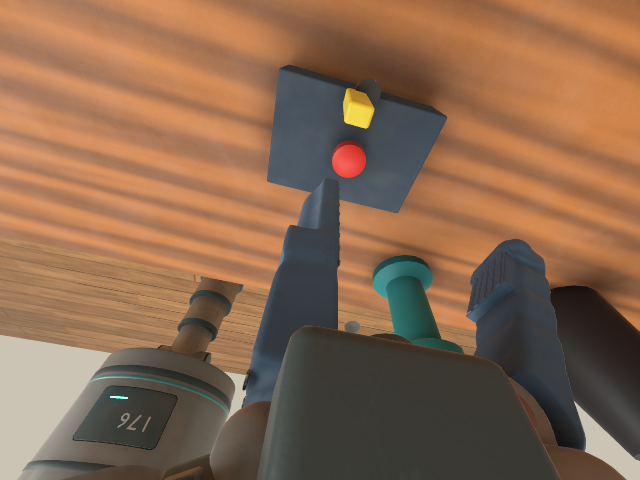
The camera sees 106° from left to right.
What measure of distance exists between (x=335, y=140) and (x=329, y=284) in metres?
0.157

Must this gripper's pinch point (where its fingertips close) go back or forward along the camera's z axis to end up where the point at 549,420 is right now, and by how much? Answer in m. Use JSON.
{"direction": "back", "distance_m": 0.084}

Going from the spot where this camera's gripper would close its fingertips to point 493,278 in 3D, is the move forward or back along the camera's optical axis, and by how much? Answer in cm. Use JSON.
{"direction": "back", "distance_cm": 3.2}

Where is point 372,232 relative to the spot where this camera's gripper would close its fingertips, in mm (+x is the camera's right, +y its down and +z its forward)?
(57, 12, 154)

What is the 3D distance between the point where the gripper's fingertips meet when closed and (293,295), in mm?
90

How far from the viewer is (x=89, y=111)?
0.771ft

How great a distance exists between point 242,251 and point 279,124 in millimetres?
194

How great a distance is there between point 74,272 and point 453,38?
235.1 cm

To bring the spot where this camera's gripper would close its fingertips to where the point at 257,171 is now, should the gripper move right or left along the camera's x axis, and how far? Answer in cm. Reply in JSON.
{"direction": "left", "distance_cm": 7.6}

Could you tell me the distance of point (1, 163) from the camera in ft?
0.903

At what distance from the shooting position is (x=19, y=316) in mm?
2080

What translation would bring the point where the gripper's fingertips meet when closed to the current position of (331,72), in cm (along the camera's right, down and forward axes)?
(0.1, -11.8, 5.5)

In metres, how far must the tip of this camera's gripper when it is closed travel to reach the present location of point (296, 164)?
0.084

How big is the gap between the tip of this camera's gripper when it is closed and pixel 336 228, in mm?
50

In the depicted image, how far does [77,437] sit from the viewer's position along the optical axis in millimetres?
440

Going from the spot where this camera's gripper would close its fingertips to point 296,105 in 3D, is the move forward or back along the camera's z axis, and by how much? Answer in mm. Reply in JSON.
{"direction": "forward", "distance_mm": 36}

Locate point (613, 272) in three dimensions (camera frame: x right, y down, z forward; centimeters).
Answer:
(38.5, 4.3, 32.0)

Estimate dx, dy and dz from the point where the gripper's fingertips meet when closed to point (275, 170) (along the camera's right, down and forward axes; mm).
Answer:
(-48, -41, 69)

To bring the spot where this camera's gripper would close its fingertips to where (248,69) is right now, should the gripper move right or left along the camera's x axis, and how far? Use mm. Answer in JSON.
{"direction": "left", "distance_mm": 69}

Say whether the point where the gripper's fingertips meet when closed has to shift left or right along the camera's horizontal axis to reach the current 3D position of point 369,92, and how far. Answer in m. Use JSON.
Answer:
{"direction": "right", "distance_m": 0.027}
